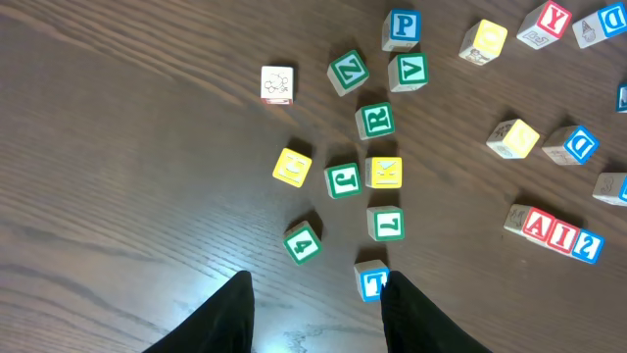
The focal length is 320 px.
(1) How far must the jaws travel forward to reach the level of the yellow block at <290, 170>, in centimetres? A rough figure will do. Number only.
Solution: 21
(2) By how much, and which way, is the red-edged block at <564, 231> off to the side of the gripper, in centimetres? A rough figure will do. Number only. Count right as positive.
Solution: 26
(3) The yellow block at <290, 170>, left of the hand or right of it?
Solution: left
(4) If the hand keeps moving straight where it points, how far until the fingertips are level with the red-edged block at <564, 231>, in centimetres? A rough figure will do. Number only.
Solution: 20
